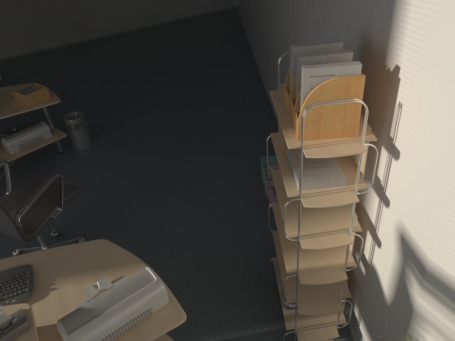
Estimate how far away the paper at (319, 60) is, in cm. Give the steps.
Edge pixels: (295, 87), (352, 51)
Real span ≈ 27.8 cm
Span in the image = √((352 - 295)² + (87 - 51)²) = 67 px
Focal length ≈ 390 px
Depth = focal length × real span / span in the image = 390 × 27.8 / 67 = 161.8 cm
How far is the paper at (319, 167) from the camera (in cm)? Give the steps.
Edge pixels: (286, 148), (346, 185)
Real span ≈ 32.8 cm
Span in the image = √((346 - 286)² + (185 - 148)²) = 70 px
Depth = focal length × real span / span in the image = 390 × 32.8 / 70 = 182.7 cm
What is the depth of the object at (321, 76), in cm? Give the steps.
Edge pixels: (293, 119), (360, 63)
Real span ≈ 37.0 cm
Span in the image = √((360 - 293)² + (119 - 63)²) = 87 px
Depth = focal length × real span / span in the image = 390 × 37.0 / 87 = 165.9 cm
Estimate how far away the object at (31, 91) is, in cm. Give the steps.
Edge pixels: (14, 91), (50, 97)
Real span ≈ 34.9 cm
Span in the image = √((50 - 14)² + (97 - 91)²) = 36 px
Depth = focal length × real span / span in the image = 390 × 34.9 / 36 = 378.1 cm
